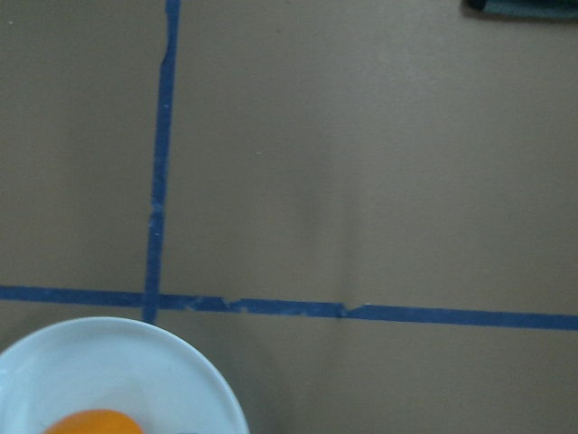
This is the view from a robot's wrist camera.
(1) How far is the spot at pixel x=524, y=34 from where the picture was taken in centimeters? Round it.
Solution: 29
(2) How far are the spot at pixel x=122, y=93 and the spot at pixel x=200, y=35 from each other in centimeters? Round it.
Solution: 7
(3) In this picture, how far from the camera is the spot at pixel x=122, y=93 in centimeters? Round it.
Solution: 29
